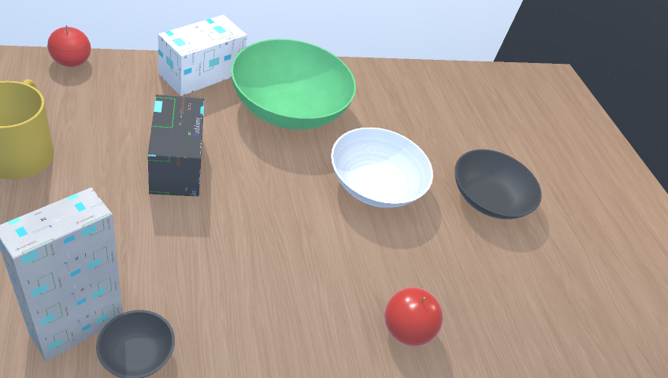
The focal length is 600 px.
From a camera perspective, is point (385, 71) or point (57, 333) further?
point (385, 71)

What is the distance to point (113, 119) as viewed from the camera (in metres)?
0.878

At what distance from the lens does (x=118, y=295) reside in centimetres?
63.5

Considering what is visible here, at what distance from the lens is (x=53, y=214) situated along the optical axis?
526 millimetres

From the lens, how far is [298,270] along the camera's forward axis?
0.767 meters

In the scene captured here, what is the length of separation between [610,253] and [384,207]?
359 millimetres

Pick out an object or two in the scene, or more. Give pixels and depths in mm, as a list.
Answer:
- box (199, 53): 908 mm
- bowl (135, 344): 654 mm
- mug (25, 138): 734 mm

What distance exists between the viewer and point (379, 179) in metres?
0.902

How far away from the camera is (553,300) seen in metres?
0.820

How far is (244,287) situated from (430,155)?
1.295 feet

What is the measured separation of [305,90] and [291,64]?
0.052m

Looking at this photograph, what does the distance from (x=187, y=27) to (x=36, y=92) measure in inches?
10.36

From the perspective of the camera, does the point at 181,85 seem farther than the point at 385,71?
No

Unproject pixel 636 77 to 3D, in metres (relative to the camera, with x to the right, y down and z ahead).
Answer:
(1.298, -0.478, 2.565)

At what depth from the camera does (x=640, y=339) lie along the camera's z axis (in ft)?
2.644

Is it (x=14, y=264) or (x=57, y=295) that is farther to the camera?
(x=57, y=295)

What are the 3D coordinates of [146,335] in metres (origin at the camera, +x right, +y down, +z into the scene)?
(-0.207, 0.163, 0.663)

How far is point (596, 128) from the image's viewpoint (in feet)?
3.657
